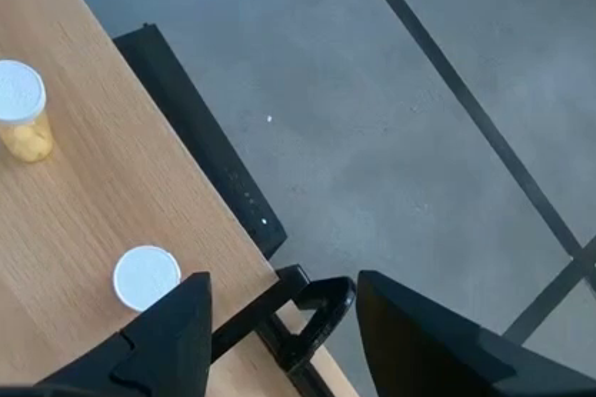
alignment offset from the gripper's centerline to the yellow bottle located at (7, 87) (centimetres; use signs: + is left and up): (10.7, 3.7)
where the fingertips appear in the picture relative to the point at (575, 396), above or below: above
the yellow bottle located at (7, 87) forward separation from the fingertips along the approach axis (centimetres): 9.4
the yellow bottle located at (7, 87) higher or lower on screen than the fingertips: higher
